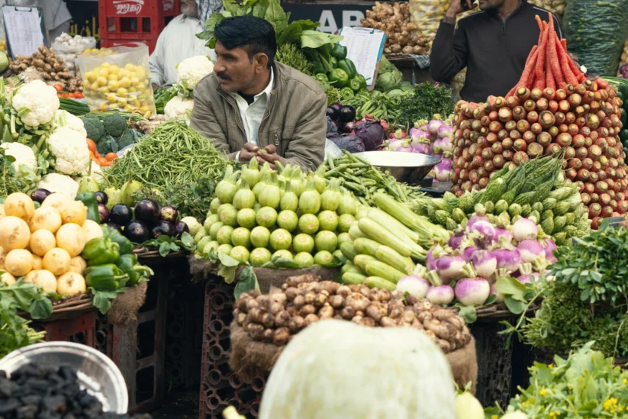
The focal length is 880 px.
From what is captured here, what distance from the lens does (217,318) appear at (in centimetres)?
387

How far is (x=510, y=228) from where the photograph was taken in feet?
12.2

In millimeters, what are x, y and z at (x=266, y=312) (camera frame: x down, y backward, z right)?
(359, -3080, -165)

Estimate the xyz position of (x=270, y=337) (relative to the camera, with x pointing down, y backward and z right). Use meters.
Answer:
(0.44, -3.05, -0.15)

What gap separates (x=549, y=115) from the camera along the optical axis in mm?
4373

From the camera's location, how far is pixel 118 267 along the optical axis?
3.59 m

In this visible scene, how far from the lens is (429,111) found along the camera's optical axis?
6.79m

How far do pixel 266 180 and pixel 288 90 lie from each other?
128cm

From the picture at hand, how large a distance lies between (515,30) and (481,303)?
357 cm

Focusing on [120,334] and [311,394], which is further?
[120,334]

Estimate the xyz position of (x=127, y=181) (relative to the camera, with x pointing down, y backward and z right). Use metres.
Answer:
(-0.14, -4.52, -0.95)

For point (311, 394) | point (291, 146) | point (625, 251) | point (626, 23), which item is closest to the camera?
point (311, 394)

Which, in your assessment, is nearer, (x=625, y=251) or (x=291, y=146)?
(x=625, y=251)

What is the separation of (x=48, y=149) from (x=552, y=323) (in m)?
2.93

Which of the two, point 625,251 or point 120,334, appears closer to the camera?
point 625,251

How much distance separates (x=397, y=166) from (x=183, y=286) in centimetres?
141

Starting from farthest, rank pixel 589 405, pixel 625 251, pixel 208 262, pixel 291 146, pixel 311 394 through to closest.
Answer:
pixel 291 146 > pixel 208 262 > pixel 625 251 > pixel 589 405 > pixel 311 394

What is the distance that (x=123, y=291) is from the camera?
3517 mm

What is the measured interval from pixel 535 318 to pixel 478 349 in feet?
1.36

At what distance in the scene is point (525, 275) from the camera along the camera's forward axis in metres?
3.48

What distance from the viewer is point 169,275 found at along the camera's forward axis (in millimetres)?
4321

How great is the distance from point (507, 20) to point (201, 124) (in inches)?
101

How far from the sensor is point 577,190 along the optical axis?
13.4ft
